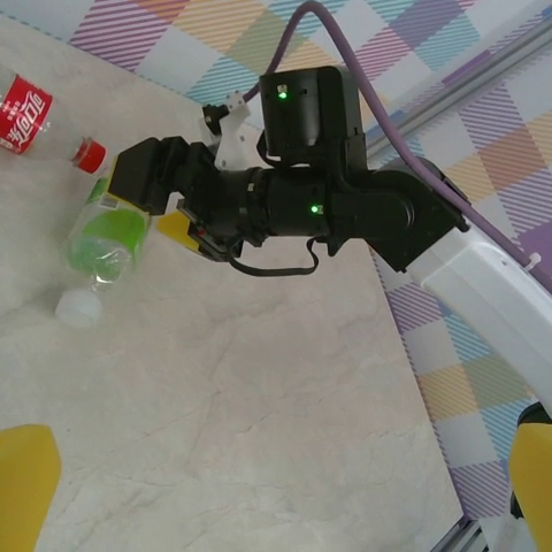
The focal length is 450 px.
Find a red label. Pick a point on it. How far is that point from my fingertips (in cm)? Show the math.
Where the fingertips would meet: pixel (283, 448), depth ≈ 9.3 cm
Red label: pixel (18, 120), depth ≈ 37.1 cm
Ahead = object depth - fingertip depth = 37.1 - 9.3 = 27.8 cm
Right of the fingertips ≈ -21.7 cm
Down from the fingertips ≈ -16.6 cm
Distance = sqrt(ahead^2 + right^2 + down^2) = sqrt(27.8^2 + (-21.7)^2 + (-16.6)^2) = 39.0 cm
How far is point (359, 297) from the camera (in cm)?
79.8
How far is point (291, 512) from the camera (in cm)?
48.4
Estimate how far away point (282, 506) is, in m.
0.48
